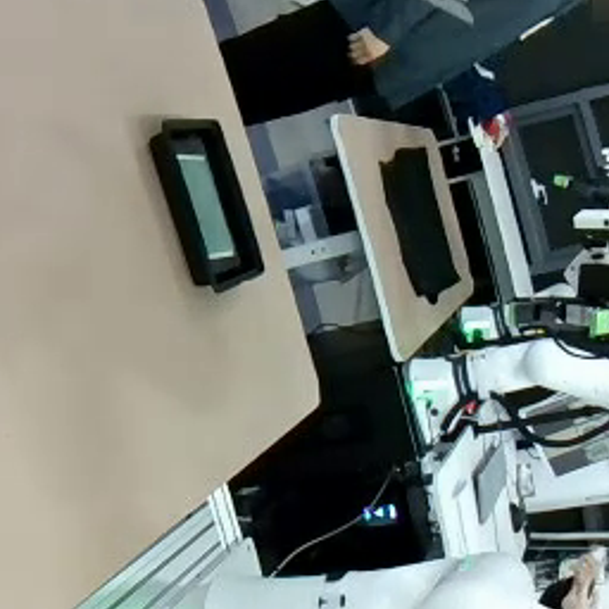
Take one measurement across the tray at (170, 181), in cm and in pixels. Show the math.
Actual span ≈ 19.3 cm
Edge pixels: (179, 120), (234, 287)
Span in pixels = √((234 − 179)² + (287 − 120)²) = 176 px
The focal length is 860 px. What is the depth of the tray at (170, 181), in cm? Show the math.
Depth = focal length × actual span ÷ span in pixels = 860 × 19.3 ÷ 176 = 94.3 cm
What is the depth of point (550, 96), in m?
4.21
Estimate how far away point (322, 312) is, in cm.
298.4
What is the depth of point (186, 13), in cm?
100.5
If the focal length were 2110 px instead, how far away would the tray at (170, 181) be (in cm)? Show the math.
Depth = focal length × actual span ÷ span in pixels = 2110 × 19.3 ÷ 176 = 231.4 cm
